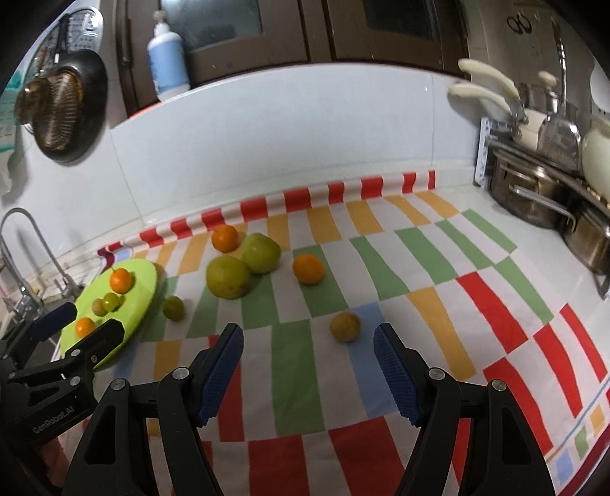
gripper opening for the small yellow-brown fruit: 27 mm
